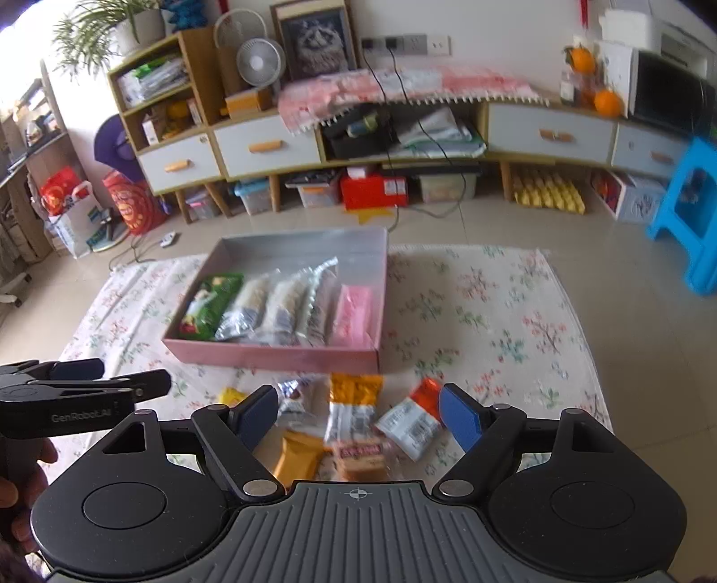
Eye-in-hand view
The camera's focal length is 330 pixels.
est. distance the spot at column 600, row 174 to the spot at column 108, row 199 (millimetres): 2361
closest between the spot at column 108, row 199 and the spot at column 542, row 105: spot at column 542, row 105
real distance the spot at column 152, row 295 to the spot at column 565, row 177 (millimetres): 1465
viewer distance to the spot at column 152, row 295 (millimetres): 467
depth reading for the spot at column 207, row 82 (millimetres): 886
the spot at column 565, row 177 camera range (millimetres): 1127
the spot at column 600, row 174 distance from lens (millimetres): 1033
